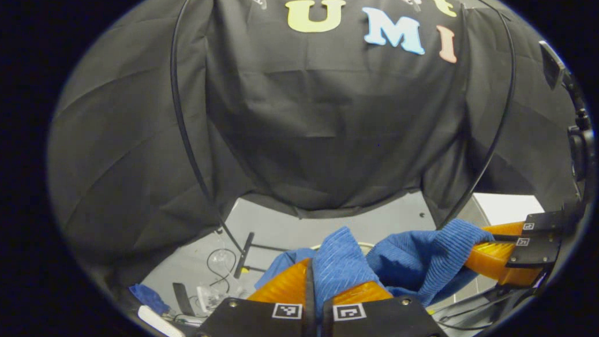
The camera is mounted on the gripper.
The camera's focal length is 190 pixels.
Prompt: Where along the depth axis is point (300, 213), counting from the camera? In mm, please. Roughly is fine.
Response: 1163

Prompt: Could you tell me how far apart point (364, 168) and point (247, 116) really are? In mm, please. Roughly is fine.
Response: 720

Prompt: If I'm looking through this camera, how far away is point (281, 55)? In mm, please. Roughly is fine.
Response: 737

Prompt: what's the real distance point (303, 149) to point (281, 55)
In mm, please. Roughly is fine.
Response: 563

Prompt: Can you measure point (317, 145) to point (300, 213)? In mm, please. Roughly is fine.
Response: 525

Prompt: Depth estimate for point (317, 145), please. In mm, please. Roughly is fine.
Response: 937

